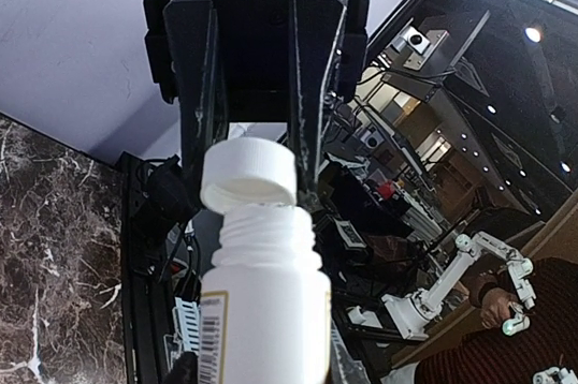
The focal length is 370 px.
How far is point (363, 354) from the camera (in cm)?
77.5
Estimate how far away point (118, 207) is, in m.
0.600
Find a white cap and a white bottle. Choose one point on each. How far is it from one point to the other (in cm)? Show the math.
White cap: at (248, 171), depth ≈ 9.4 cm
White bottle: at (265, 303), depth ≈ 7.8 cm
Offset in the image plane ≈ 2.9 cm
Depth offset = 9.4 - 7.8 = 1.6 cm
Total distance = sqrt(offset in the image plane^2 + depth offset^2) = sqrt(2.9^2 + 1.6^2) = 3.3 cm
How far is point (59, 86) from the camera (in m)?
0.617
